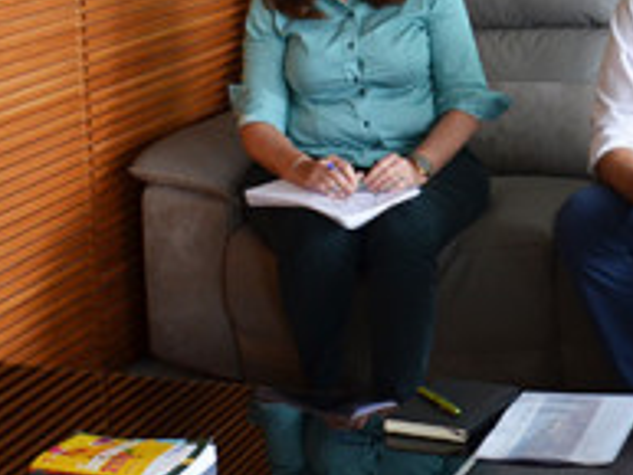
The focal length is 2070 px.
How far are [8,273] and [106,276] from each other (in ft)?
1.18

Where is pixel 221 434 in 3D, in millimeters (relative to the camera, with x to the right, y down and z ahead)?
(-136, 285, 3037)

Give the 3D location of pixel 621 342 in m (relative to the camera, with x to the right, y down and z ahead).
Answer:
(0.54, 0.19, 3.64)

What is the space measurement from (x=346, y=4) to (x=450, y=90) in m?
0.27

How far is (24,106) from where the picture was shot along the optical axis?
162 inches

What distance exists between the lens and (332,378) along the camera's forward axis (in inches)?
154

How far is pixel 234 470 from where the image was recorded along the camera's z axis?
2885mm

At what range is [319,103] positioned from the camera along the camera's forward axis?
4103 mm

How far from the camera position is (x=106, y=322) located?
4.44 meters

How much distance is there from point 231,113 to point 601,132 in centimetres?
125

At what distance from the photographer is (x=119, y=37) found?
14.5 ft

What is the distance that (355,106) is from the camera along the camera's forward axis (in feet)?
13.4

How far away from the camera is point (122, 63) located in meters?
4.45

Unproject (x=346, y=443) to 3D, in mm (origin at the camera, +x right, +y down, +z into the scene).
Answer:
(43, 292, 2945)

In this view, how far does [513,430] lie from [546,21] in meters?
1.75

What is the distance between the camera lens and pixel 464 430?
2.92 m
